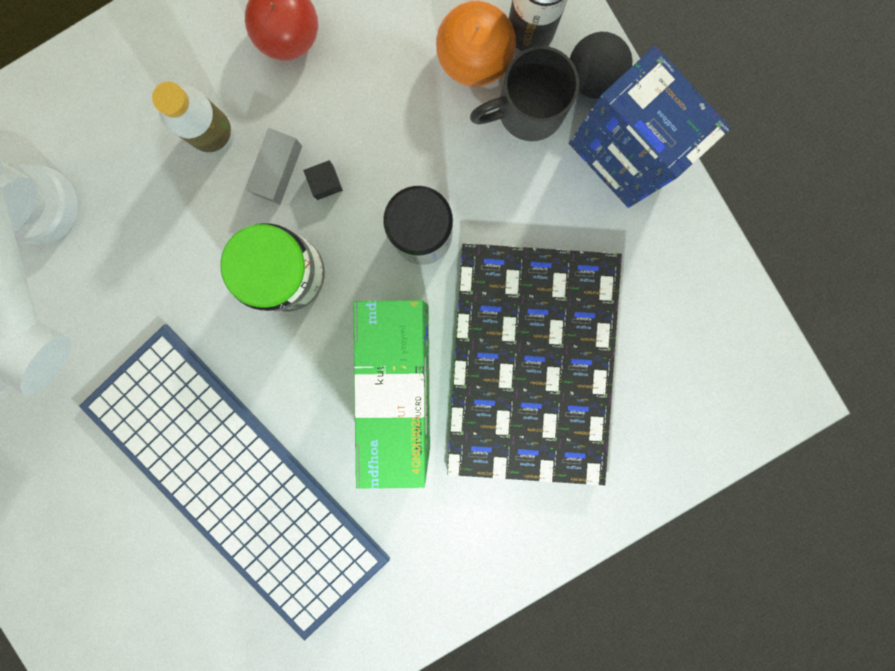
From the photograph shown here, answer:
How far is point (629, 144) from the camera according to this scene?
2.166ft

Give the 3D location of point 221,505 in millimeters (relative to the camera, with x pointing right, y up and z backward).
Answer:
(-246, -185, -794)

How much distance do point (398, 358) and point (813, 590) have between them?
1.26 m

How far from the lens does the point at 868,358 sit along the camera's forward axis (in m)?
1.46

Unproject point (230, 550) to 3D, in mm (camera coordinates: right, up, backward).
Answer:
(-238, -235, -795)

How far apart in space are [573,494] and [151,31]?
69.2cm

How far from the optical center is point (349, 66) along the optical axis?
0.80m

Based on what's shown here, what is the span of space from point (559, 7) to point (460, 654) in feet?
4.07

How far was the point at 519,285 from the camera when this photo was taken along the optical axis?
77.8 centimetres

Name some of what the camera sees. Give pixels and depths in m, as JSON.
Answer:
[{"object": "bottle", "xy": [193, 118], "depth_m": 0.700}, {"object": "keyboard", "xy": [235, 482], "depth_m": 0.796}]

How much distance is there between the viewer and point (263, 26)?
0.73 m

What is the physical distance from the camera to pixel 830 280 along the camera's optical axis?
4.787 ft

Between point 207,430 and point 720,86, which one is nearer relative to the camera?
point 207,430

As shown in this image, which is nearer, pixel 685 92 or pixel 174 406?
pixel 685 92

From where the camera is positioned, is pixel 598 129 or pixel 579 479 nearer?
pixel 598 129

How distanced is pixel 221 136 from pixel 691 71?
1.05 meters

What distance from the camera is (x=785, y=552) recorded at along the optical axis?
4.826 ft

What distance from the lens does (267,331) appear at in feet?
2.65
